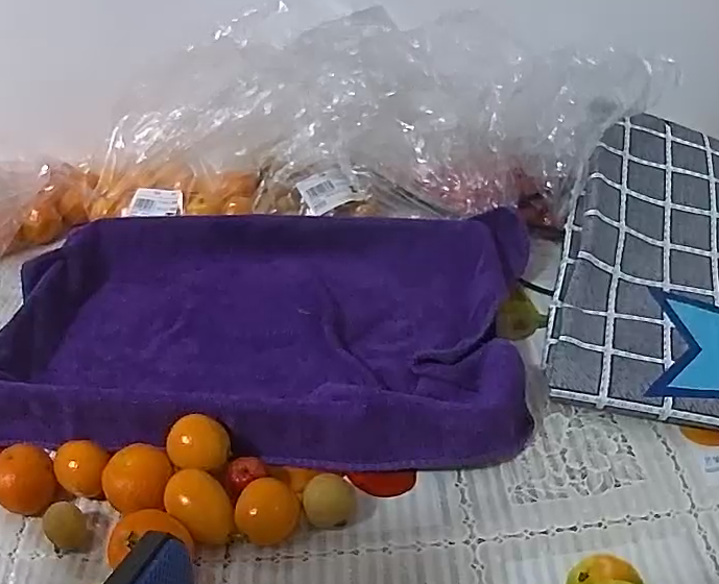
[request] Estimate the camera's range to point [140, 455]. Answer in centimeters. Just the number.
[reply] 31.5
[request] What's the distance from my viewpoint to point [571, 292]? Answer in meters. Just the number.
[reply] 0.423
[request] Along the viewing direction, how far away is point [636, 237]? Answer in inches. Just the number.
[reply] 17.9
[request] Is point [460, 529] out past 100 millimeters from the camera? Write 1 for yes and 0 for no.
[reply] 1
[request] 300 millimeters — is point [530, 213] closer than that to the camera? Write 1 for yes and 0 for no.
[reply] 0
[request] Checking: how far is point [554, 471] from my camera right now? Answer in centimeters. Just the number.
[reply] 32.6
